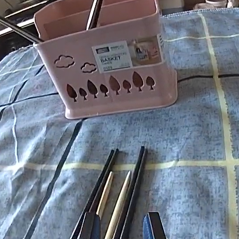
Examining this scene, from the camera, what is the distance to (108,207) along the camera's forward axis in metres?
0.220

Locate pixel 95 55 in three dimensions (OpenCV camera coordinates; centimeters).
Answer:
(-2.6, -7.2, 29.6)

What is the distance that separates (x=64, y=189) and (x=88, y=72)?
0.453 feet

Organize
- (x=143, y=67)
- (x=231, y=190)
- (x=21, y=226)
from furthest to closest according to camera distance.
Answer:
(x=143, y=67) → (x=21, y=226) → (x=231, y=190)

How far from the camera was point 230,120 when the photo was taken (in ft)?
0.859

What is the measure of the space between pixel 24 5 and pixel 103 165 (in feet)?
4.611

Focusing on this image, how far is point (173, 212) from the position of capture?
0.650 ft

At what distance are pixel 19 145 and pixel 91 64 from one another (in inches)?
5.50

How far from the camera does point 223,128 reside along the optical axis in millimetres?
255

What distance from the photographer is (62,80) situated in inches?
12.80

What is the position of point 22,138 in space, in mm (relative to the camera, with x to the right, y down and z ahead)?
(-129, 23, 343)

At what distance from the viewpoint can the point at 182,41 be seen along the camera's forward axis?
0.460 metres

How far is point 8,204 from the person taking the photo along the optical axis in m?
0.253

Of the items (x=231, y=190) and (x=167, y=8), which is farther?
(x=167, y=8)

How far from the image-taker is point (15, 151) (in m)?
0.326

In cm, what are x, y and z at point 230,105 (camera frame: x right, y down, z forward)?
(12.1, -1.8, 28.0)

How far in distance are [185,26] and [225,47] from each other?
0.461ft

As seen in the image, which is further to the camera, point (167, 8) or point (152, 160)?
point (167, 8)

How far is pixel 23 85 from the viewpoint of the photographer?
483 mm

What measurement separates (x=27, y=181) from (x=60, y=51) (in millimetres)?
150

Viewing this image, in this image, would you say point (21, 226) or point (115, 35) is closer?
point (21, 226)

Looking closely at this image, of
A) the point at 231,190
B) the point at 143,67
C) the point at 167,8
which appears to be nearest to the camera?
the point at 231,190

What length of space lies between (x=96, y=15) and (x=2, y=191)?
0.215 meters
